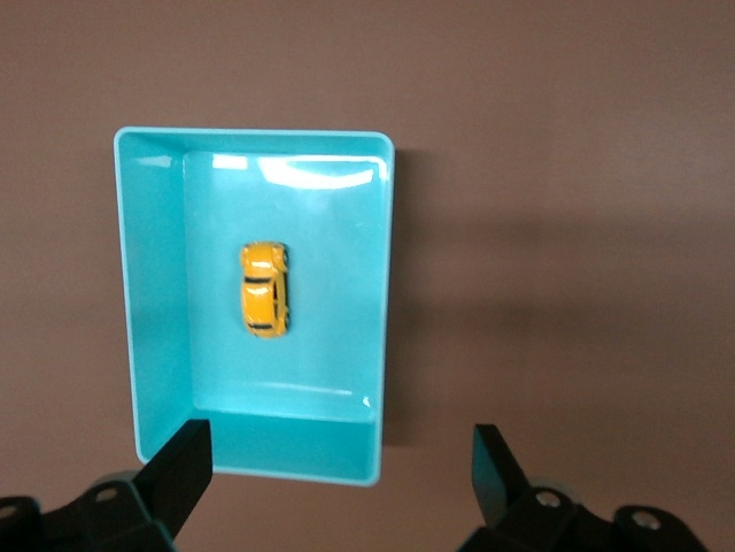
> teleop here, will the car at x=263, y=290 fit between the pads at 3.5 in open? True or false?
True.
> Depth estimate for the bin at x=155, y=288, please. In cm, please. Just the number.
44.7
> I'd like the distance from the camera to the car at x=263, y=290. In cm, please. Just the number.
46.3
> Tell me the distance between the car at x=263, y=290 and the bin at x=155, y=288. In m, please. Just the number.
0.107
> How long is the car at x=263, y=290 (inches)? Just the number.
4.0
